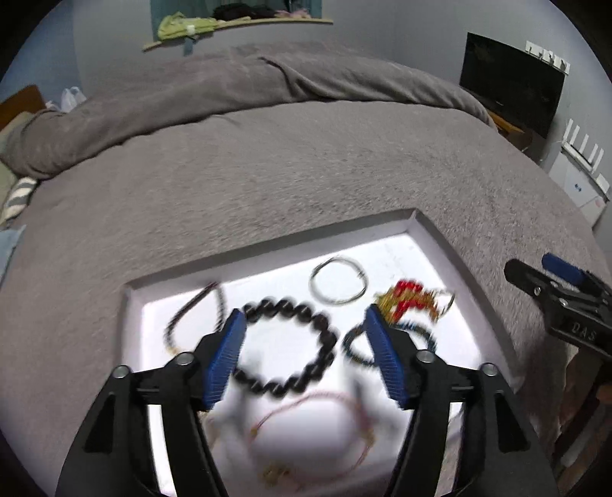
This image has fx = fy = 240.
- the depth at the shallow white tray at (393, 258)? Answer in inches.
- 8.4 inches.
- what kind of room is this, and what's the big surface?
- bedroom, bed with a grey cover
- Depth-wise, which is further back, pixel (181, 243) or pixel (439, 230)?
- Pixel (181, 243).
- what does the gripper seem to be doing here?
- reaching in to pick up jewelry
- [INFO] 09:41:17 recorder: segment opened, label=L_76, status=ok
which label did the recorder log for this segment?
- The logged label is L_76.
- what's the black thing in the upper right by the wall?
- a flat screen, looks like a TV
